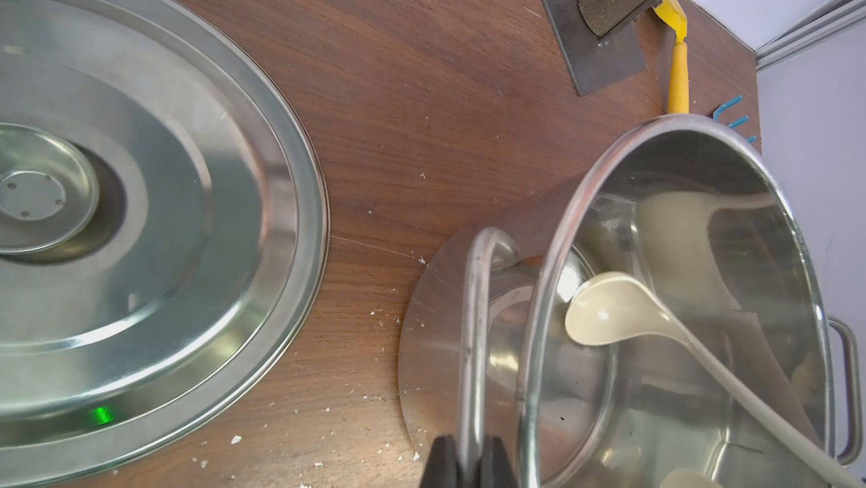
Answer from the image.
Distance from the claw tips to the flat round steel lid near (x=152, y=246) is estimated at 212 mm.
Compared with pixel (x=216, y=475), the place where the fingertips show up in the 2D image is higher.
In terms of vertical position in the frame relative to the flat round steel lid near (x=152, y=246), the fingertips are further down.
